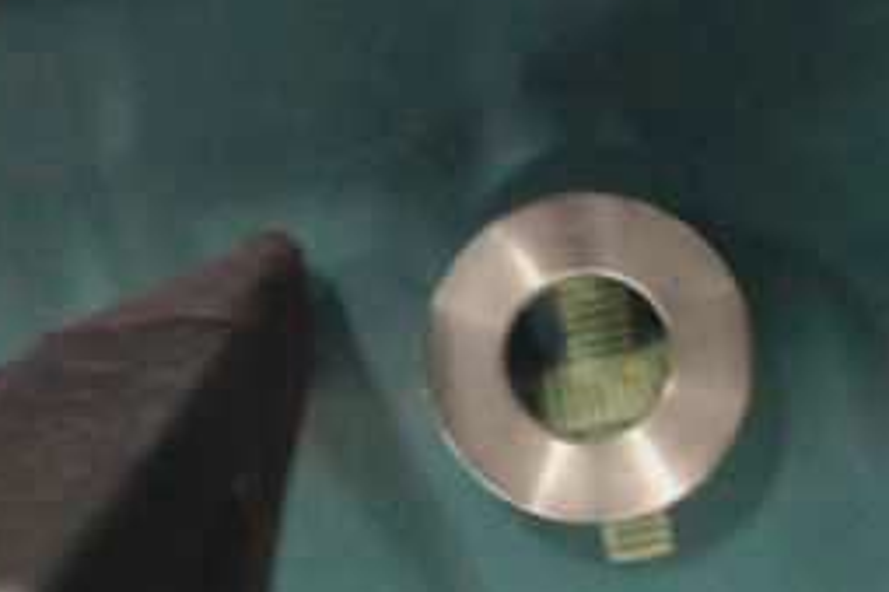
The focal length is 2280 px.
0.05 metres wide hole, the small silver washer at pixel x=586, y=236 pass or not yes
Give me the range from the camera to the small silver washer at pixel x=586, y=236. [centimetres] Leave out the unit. 16.6
